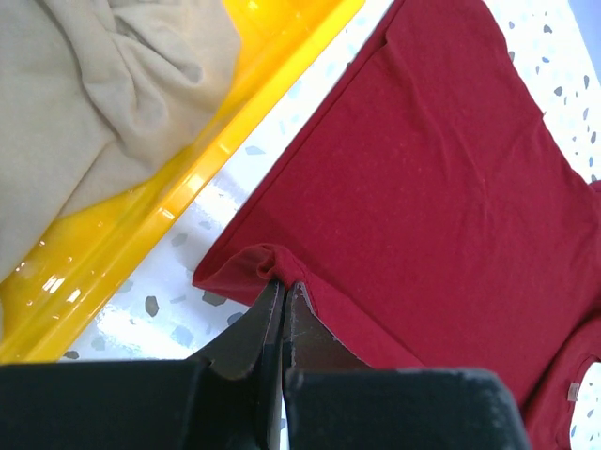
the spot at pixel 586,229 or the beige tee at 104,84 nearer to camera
The beige tee at 104,84, it seems.
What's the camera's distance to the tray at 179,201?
0.18 m.
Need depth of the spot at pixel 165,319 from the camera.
It's roughly 0.24 m from the lens.
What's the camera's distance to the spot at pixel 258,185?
Its depth is about 0.26 m.
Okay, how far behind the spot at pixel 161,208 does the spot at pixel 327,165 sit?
The spot at pixel 327,165 is farther by 0.12 m.
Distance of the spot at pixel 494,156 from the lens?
Estimated at 0.39 m.
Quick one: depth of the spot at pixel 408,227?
Maybe 0.34 m.
